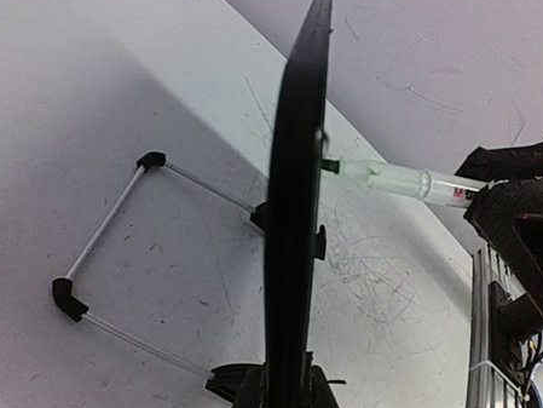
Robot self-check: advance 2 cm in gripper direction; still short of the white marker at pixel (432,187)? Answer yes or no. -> Yes
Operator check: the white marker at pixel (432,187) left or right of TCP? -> Easy: right.
